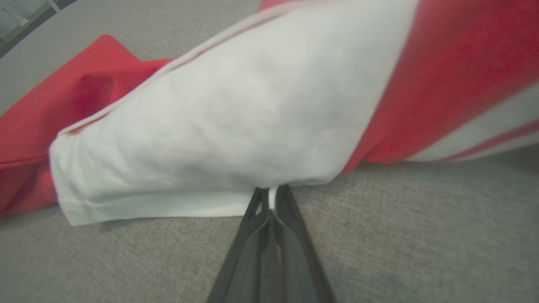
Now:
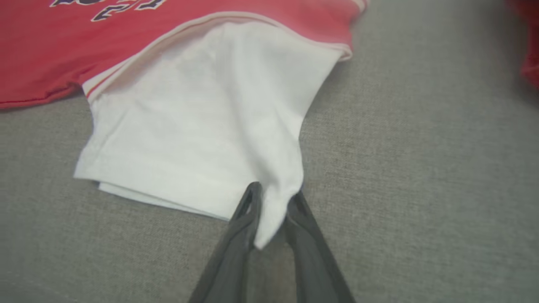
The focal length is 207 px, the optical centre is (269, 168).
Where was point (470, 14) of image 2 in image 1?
out of view
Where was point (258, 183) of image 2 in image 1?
moved
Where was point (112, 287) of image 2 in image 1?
out of view
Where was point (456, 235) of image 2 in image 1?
out of view
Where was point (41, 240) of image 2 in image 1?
out of view
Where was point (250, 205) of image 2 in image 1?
on the gripper
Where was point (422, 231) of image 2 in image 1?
out of view
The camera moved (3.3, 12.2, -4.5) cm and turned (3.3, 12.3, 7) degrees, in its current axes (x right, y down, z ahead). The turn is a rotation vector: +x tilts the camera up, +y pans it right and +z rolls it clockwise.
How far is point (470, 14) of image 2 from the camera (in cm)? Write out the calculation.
In image 1: out of view, so can't triangulate
Depth ≈ 13.5 cm
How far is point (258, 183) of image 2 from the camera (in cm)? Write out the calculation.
In image 1: it moved, so can't triangulate
Depth ≈ 9.6 cm
